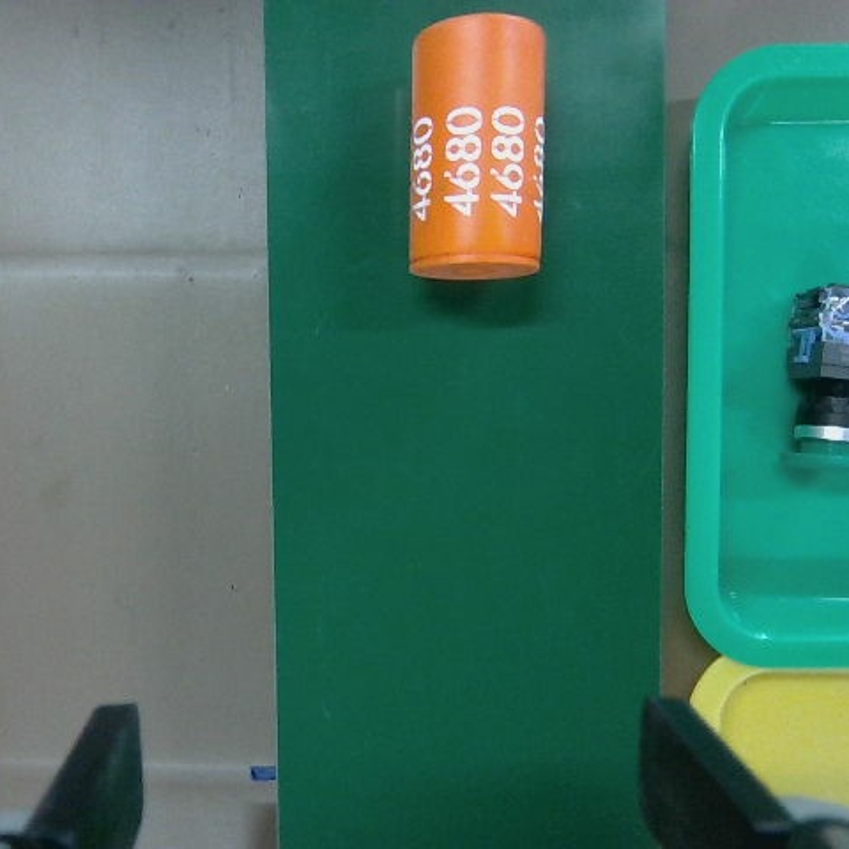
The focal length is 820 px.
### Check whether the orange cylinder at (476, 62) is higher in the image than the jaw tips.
Yes.

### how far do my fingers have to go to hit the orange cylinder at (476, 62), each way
3.7 centimetres to the right, 16.7 centimetres up and 12.5 centimetres forward, gripper frame.

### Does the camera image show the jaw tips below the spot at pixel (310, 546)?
Yes.

